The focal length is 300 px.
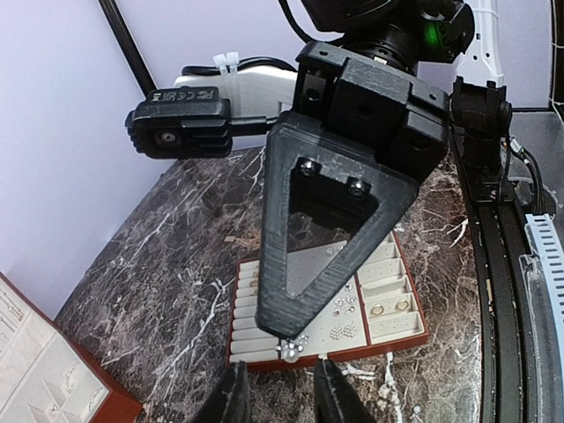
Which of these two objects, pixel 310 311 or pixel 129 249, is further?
pixel 129 249

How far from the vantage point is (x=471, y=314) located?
0.262 meters

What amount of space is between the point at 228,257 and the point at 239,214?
0.329 feet

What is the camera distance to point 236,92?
0.141 metres

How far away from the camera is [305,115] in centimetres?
12.8

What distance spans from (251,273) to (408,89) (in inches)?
12.88

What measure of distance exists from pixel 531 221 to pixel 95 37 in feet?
3.205

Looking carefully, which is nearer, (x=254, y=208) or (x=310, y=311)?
(x=310, y=311)

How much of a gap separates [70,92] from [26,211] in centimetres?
29.1

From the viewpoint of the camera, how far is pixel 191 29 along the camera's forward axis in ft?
2.059

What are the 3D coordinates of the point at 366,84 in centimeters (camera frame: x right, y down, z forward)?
(3.3, -4.6, 9.9)

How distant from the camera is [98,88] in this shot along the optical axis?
2.058ft

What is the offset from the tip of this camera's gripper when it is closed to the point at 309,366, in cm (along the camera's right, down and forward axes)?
(3.4, 10.5, 19.4)

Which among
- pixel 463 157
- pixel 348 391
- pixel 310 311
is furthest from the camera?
pixel 463 157

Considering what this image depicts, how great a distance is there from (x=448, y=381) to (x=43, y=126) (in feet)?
2.622

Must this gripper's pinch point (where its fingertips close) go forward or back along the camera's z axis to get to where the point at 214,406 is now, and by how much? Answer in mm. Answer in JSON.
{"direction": "back", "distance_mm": 28}

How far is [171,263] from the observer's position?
0.495 meters

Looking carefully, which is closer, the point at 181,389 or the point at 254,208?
the point at 181,389

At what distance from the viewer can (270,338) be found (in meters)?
0.307

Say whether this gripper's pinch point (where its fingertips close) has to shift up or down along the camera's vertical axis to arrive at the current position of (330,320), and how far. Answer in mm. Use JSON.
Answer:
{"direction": "down", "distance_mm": 58}

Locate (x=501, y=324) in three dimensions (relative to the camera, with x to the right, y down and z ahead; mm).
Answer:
(236, 116, 238)

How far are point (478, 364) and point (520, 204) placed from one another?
0.247m

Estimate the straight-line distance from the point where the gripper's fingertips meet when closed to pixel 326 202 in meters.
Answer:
0.073

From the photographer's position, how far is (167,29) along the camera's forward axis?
0.642m

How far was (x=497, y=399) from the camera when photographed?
7.45 inches

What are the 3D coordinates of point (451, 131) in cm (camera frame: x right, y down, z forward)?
(33.8, -15.5, 49.6)

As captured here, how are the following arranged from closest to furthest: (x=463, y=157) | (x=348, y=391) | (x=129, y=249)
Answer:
1. (x=348, y=391)
2. (x=463, y=157)
3. (x=129, y=249)
